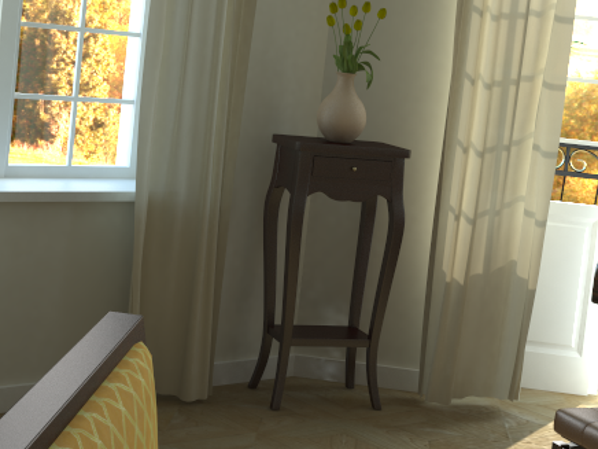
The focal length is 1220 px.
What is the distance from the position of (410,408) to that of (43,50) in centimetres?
219

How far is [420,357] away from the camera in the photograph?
5494mm

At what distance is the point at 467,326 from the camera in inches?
214

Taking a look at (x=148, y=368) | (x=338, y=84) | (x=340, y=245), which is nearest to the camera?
(x=148, y=368)

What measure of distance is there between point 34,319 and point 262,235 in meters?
1.14

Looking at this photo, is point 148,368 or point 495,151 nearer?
point 148,368

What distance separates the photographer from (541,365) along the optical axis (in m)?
5.89

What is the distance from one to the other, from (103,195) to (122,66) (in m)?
0.67

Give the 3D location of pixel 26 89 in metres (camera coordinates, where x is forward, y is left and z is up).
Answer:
(4.86, 1.10, 0.54)

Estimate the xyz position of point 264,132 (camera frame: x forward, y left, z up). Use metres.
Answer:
(5.31, 0.15, 0.40)

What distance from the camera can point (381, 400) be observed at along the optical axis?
544 centimetres

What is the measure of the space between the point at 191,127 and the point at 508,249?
1.56m

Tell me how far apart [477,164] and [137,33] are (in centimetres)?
157

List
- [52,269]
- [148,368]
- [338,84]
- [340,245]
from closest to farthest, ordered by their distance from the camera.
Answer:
[148,368] < [52,269] < [338,84] < [340,245]

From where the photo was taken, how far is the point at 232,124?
4.98m

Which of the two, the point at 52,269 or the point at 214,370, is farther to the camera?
the point at 214,370

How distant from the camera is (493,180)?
532 cm

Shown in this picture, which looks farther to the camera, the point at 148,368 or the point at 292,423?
the point at 292,423

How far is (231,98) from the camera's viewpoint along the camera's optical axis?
4996 mm

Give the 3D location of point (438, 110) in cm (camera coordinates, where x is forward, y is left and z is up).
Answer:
(546, -62, 51)

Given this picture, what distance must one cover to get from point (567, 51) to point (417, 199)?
932 millimetres

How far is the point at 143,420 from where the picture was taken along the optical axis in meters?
1.64

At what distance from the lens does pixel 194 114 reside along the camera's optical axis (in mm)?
4829
